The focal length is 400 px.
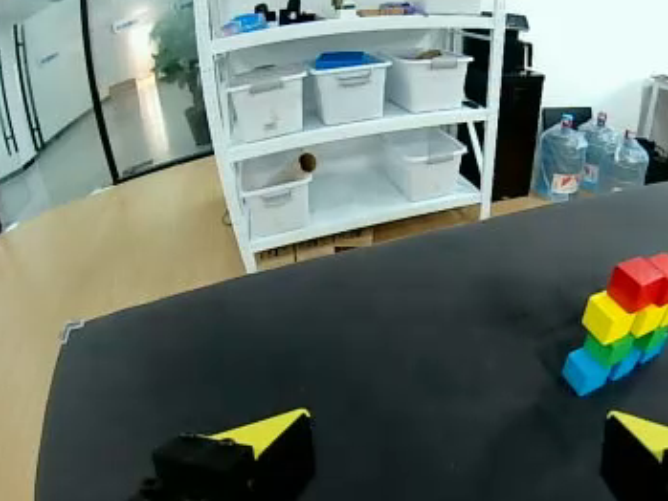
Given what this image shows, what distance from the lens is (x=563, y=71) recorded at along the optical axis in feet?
6.142

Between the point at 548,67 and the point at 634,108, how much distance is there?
0.786 meters

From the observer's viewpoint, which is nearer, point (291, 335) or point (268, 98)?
point (291, 335)

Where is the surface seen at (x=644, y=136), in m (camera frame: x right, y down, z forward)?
(2.053, -0.844, 2.083)

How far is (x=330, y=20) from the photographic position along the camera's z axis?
4.242ft

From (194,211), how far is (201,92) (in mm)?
1115

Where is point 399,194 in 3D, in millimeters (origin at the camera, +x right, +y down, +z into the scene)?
(289, -256, 1799)

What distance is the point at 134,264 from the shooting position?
1994 millimetres

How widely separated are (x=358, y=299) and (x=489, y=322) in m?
0.140

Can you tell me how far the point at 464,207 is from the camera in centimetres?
191.3

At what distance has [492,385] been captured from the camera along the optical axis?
1.026 ft

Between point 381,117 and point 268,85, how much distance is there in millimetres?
454

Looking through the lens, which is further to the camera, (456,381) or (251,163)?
(251,163)

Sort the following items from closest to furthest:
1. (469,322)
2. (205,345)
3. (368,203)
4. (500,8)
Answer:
(469,322), (205,345), (500,8), (368,203)

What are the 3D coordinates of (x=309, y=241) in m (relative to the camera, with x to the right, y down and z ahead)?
(-0.111, -0.038, 1.782)

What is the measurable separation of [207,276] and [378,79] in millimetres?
1111

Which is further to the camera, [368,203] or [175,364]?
[368,203]

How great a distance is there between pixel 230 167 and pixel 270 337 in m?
1.196

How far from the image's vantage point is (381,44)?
67.52 inches

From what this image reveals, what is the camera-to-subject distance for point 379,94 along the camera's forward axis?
1.445 m

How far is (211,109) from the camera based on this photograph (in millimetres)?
1338

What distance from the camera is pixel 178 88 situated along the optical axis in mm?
2826

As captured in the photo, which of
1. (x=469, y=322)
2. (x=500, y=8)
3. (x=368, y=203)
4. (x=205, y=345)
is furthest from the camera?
(x=368, y=203)
